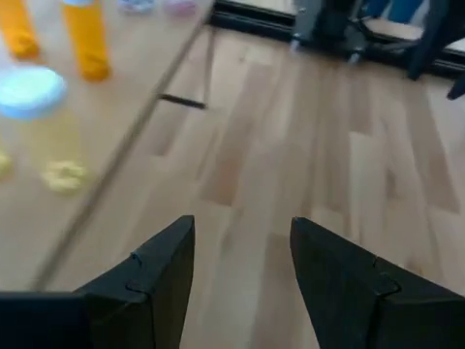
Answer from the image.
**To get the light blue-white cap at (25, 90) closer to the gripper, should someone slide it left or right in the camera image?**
right

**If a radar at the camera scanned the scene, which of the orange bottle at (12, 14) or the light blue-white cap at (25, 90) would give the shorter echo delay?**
the light blue-white cap

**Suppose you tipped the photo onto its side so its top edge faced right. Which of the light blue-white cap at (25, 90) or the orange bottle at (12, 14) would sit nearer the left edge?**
the light blue-white cap

